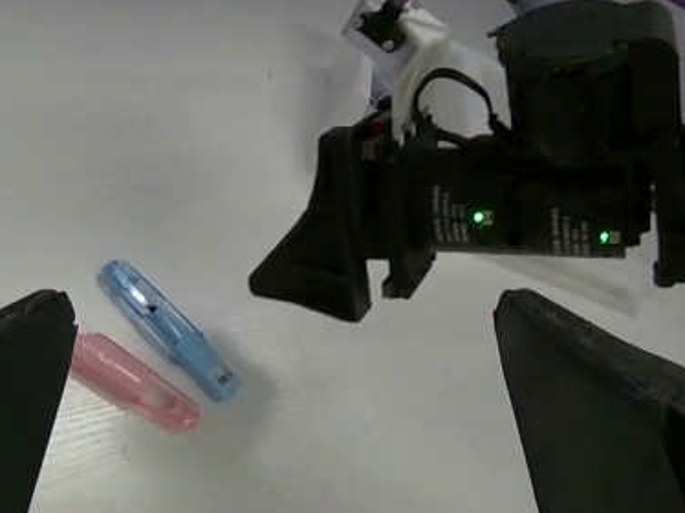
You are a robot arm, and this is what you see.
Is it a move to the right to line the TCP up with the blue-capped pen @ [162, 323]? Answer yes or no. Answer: No.
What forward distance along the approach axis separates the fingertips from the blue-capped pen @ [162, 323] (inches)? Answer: Along the tool axis, the blue-capped pen @ [162, 323] sits beyond the tool tip by 6in.
